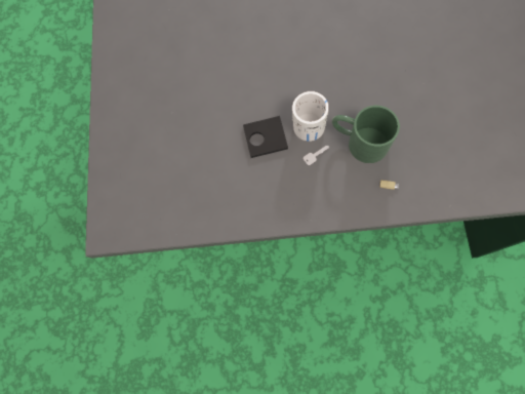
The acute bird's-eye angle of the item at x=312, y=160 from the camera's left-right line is 34 deg.
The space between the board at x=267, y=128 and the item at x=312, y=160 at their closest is 3.4 cm.
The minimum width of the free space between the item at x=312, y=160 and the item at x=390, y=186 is 11.4 cm.
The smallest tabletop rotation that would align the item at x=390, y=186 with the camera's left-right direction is 11 deg.
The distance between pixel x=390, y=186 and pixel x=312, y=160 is 14.9 cm.
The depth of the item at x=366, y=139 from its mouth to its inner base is 8.2 cm.
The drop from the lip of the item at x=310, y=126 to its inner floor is 7.5 cm.
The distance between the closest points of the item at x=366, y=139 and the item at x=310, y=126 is 1.0 cm.
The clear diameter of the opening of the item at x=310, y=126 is 5.6 cm.
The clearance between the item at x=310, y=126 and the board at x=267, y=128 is 2.0 cm.
